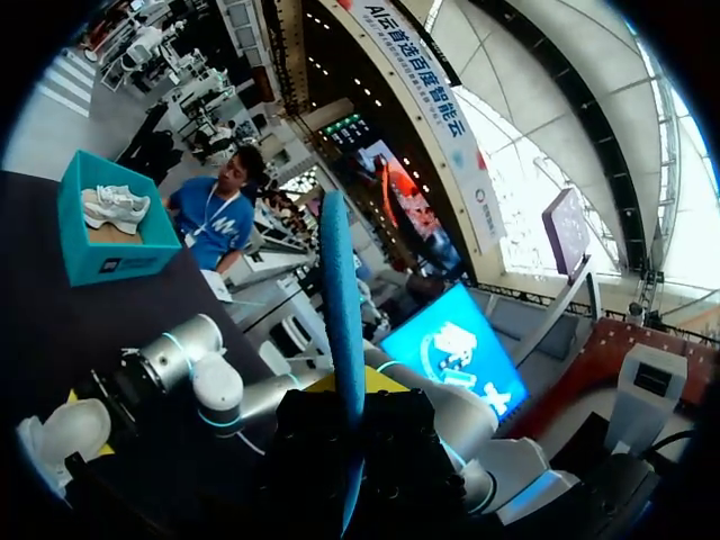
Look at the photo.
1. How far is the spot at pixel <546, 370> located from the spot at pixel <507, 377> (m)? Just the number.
1.1
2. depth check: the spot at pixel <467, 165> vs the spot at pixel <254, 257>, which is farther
spot at pixel <467, 165>
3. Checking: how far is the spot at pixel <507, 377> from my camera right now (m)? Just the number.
1.3
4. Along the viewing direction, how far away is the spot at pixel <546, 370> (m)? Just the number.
1.8
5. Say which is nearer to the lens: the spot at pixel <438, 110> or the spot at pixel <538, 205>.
spot at pixel <538, 205>
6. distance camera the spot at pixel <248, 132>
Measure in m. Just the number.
5.6
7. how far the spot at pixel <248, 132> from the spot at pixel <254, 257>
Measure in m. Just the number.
5.3
